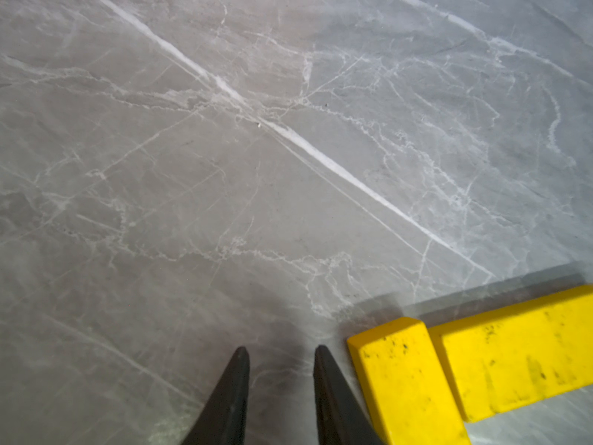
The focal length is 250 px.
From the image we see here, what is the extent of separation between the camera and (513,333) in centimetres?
10.6

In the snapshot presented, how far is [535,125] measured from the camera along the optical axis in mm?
149

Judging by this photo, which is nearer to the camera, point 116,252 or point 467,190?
point 116,252

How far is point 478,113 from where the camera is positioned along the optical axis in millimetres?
147

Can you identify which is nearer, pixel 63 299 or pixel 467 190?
pixel 63 299

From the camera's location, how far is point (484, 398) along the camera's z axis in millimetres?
99

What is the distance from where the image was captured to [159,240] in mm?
113

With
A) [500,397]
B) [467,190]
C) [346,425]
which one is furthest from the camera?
[467,190]

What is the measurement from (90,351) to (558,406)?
201 millimetres

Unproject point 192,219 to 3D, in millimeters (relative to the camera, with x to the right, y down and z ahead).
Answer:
(-50, -1, 116)

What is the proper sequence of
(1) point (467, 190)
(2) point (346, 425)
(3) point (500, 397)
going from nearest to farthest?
(2) point (346, 425) → (3) point (500, 397) → (1) point (467, 190)

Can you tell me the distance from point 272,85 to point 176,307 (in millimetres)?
117

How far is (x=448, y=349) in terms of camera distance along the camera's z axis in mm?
102

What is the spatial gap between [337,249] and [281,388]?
0.060m

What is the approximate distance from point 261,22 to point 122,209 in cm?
12.7

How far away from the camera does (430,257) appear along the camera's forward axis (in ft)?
0.409

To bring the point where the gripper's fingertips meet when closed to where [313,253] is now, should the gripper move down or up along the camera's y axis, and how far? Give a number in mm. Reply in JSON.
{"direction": "up", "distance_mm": 35}

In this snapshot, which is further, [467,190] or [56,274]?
[467,190]

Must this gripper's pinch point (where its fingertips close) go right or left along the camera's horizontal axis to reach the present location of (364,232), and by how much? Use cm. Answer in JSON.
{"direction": "right", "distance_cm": 3.8}

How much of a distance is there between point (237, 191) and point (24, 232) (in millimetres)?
97

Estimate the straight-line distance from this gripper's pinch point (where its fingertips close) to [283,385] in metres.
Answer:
0.018

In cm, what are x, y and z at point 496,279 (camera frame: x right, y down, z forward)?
(9.5, 2.5, 12.5)

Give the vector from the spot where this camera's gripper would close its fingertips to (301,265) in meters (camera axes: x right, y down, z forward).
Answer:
(0.007, -0.030, 0.021)

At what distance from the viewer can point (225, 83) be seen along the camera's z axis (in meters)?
0.134

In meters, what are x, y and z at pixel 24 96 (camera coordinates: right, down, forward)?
(-0.141, -0.061, 0.120)

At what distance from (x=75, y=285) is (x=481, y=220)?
19.4 cm

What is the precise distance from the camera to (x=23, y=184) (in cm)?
11.1
